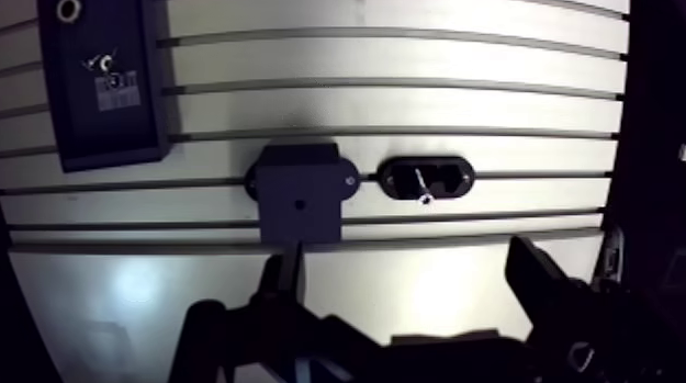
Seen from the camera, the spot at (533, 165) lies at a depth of 0.450 m.
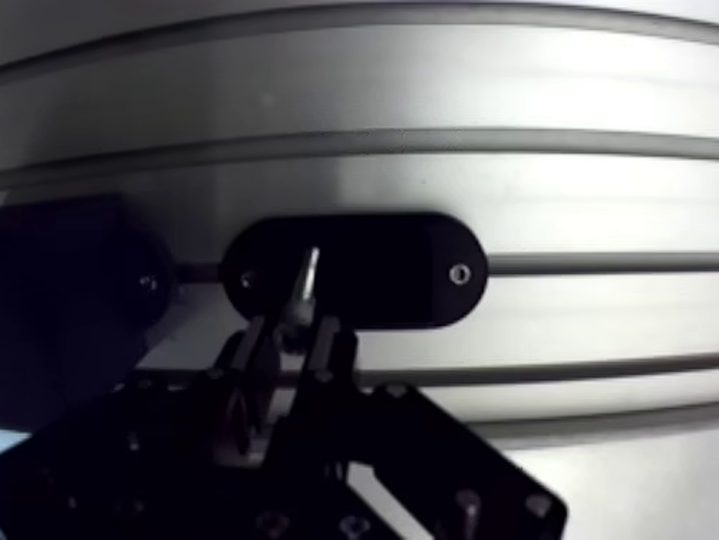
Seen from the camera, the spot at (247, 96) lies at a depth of 0.203 m.
